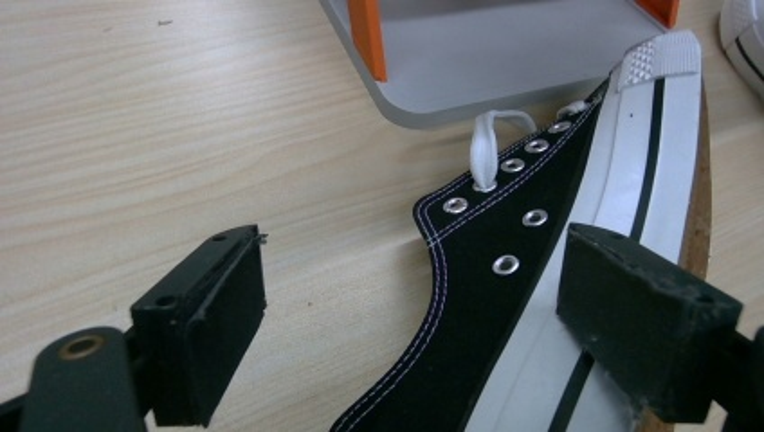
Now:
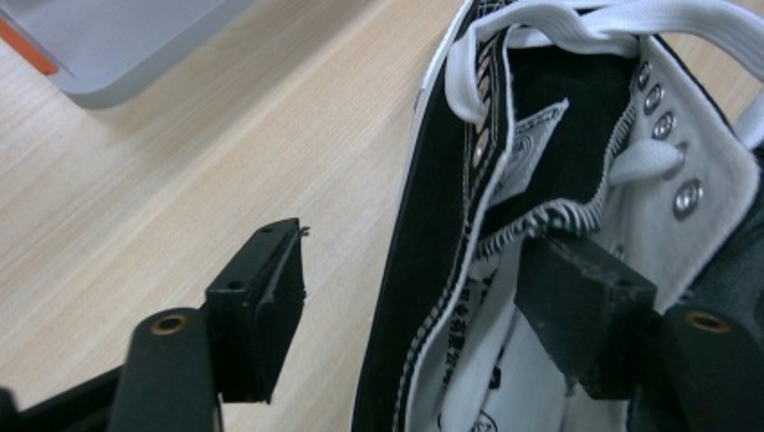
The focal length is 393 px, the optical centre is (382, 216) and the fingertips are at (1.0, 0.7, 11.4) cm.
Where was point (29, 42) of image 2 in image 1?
[381, 47]
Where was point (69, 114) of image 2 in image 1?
[373, 116]
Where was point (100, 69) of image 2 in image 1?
[417, 95]
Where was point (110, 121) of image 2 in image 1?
[406, 140]
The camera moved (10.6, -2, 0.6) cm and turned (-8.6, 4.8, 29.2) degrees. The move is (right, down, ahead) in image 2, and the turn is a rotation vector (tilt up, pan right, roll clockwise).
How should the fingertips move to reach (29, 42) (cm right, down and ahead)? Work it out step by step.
Same point in image 1: (381, 47)
Lens distortion: small
Corrected for the turn = (381, 47) rotated by (8.6, -4.8, -29.2) degrees = (242, 5)
Shift in x = 242 − 29 = 213 px
Pixels from centre = 242 − 382 = -140 px
Depth = (focal length × move right − pixels from centre × move ahead) / shift = (393 × 10.6 − (-140) × 0.6) / 213 = (4165.8 − (-84)) / 213 = 4249.8 / 213 = 20.0 cm
Right of the camera ≈ -18.1 cm
Down from the camera ≈ -9.0 cm
From the fingertips = (right, down, depth) − fingertips = (-18.1, -9.0, 20.0) − (1.0, 0.7, 11.4) = (-19.1, -9.7, 8.6) cm
Is that point where the fingertips would close? no
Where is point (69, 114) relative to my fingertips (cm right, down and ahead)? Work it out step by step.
Same point in image 1: (373, 116)
Lens distortion: small
Corrected for the turn = (373, 116) rotated by (8.6, -4.8, -29.2) degrees = (274, 78)
Shift in x = 274 − 69 = 205 px
Pixels from centre = 274 − 382 = -108 px
Depth = (focal length × move right − pixels from centre × move ahead) / shift = (393 × 10.6 − (-108) × 0.6) / 205 = (4165.8 − (-64.8)) / 205 = 4230.6 / 205 = 20.6 cm
Right of the camera ≈ -16.6 cm
Down from the camera ≈ -5.4 cm
From the fingertips = (right, down, depth) − fingertips = (-16.6, -5.4, 20.6) − (1.0, 0.7, 11.4) = (-17.6, -6.1, 9.2) cm
Is that point where the fingertips would close? no
